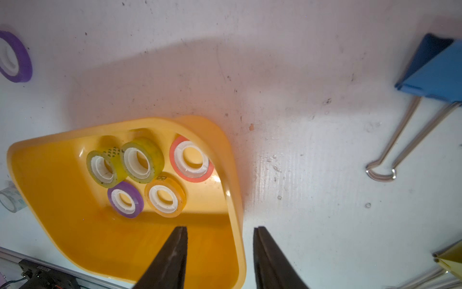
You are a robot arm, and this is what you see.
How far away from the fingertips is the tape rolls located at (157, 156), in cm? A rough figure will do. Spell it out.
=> twelve centimetres
